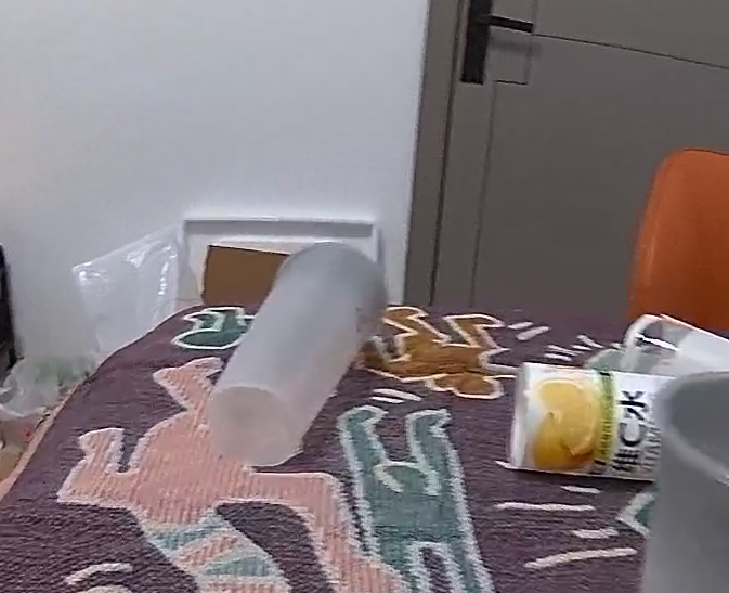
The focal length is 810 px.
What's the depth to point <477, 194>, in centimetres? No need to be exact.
It's roughly 186 cm from the lens.

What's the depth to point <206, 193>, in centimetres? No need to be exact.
It's roughly 186 cm from the lens.

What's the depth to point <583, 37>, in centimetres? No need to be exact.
It's roughly 175 cm from the lens.

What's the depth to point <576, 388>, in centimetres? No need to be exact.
It's roughly 42 cm from the lens.

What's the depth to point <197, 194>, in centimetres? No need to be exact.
It's roughly 186 cm from the lens.

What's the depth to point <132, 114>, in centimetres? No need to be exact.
It's roughly 180 cm from the lens.

